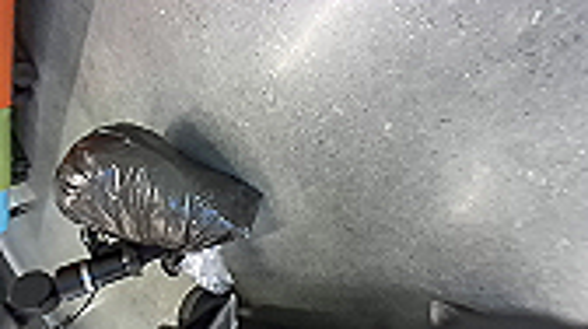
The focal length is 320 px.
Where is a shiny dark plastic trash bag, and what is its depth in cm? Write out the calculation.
Location: (148, 197)
Endpoints: (64, 160), (250, 222)
Size in pixels = sqrt((250 - 64)**2 + (222 - 160)**2) = 196 px
Actual size ~ 31.0 cm
Distance = focal length * actual size / size in pixels = 320 * 31.0 / 196 = 50.6 cm
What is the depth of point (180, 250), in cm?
54.5
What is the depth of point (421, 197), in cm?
40.8
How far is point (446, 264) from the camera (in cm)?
42.0
